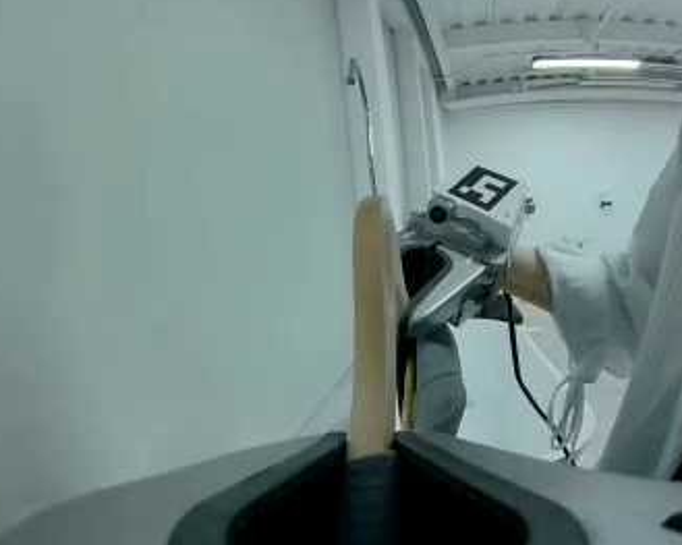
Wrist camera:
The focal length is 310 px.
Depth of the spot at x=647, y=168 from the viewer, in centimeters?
274.8 cm

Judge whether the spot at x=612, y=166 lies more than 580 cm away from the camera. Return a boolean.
false

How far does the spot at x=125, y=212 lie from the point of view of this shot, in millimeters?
479 mm

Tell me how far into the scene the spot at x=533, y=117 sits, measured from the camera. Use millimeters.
3189 mm

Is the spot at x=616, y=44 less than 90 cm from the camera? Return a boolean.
false

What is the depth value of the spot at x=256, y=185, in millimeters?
786 mm

